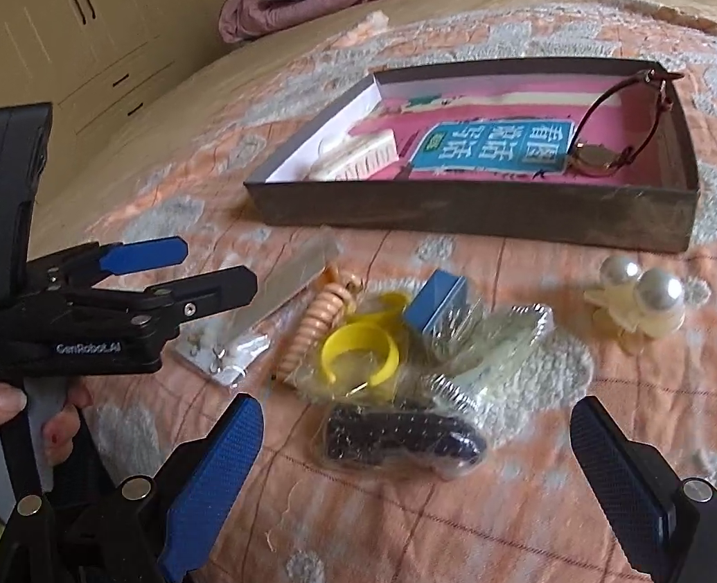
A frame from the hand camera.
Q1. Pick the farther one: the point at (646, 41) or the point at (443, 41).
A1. the point at (443, 41)

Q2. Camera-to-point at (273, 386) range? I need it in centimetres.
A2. 22.6 centimetres

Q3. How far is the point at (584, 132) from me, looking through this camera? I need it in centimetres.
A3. 27.9 centimetres

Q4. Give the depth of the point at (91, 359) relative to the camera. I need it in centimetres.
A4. 13.0 centimetres

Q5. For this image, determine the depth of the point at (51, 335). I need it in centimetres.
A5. 12.6 centimetres

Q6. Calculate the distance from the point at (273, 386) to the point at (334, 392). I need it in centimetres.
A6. 5.9 centimetres

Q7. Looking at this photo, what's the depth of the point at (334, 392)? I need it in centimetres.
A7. 18.0 centimetres

